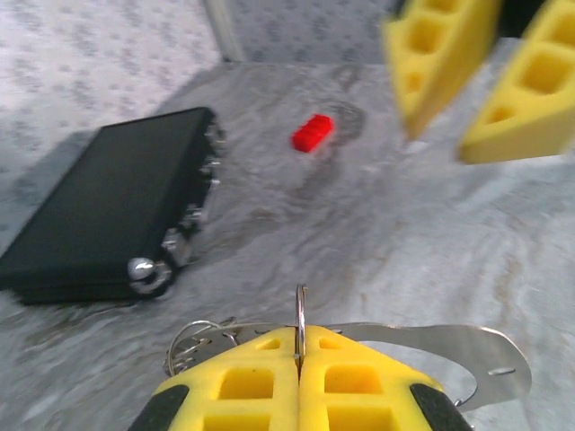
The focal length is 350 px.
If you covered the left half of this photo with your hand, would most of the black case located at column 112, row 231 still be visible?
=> no
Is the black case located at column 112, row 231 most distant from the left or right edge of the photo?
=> right
